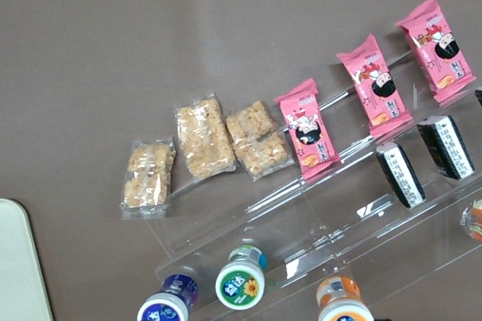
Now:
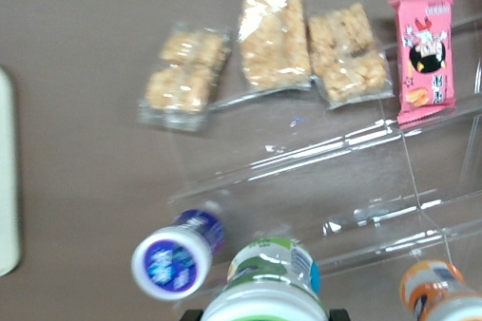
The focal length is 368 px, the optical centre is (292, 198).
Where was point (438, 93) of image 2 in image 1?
[323, 155]
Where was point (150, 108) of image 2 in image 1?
[128, 208]
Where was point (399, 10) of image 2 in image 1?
[281, 107]
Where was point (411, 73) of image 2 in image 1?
[300, 146]
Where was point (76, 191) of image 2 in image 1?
[88, 276]
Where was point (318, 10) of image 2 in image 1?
[233, 110]
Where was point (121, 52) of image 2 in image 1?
[99, 170]
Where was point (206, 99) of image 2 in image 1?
[165, 192]
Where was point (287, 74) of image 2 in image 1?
[217, 164]
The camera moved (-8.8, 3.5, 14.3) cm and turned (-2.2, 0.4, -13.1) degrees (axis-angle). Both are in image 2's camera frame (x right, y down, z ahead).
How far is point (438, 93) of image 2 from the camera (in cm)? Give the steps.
In image 1: (323, 155)
Lens distortion: small
With the camera's turn undone = (323, 155) rotated by (2.2, -0.4, 13.1) degrees = (331, 149)
Disparity in x = 331 - 438 = -107 px
Pixels from centre = 331 - 292 = 39 px
Depth = (focal length × move right - pixels from centre × move ahead) / disparity = (368 × (-8.8) - 39 × 14.3) / (-107) = (-3238.4 - 557.7) / (-107) = -3796.1 / (-107) = 35.5 cm
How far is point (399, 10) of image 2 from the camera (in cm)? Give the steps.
In image 1: (281, 107)
Lens distortion: small
With the camera's turn undone = (281, 107) rotated by (2.2, -0.4, 13.1) degrees = (301, 92)
Disparity in x = 301 - 399 = -98 px
Pixels from centre = 301 - 292 = 9 px
Depth = (focal length × move right - pixels from centre × move ahead) / disparity = (368 × (-8.8) - 9 × 14.3) / (-98) = (-3238.4 - 128.7) / (-98) = -3367.1 / (-98) = 34.4 cm
